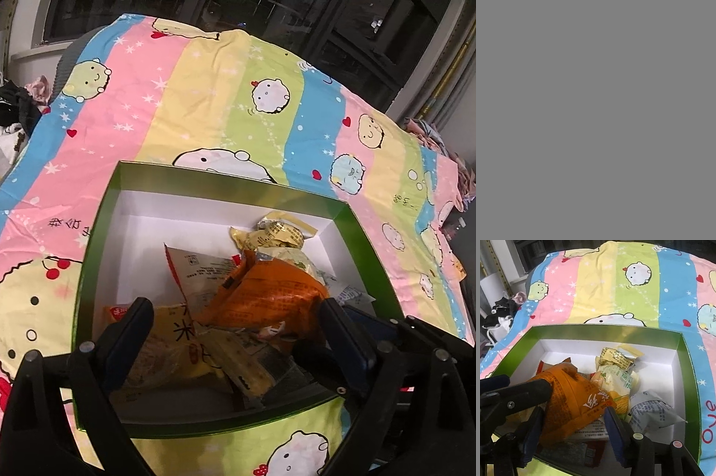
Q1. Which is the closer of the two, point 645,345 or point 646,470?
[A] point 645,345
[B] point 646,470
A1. [B]

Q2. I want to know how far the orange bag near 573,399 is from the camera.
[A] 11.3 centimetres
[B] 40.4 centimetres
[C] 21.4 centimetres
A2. [A]

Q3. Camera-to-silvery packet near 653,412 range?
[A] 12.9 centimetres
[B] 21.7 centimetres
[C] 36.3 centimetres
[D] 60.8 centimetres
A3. [A]

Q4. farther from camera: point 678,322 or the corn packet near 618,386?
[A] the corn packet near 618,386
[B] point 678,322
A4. [B]

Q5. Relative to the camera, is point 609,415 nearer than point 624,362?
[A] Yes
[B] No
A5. [A]

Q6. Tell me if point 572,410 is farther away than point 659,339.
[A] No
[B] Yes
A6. [A]

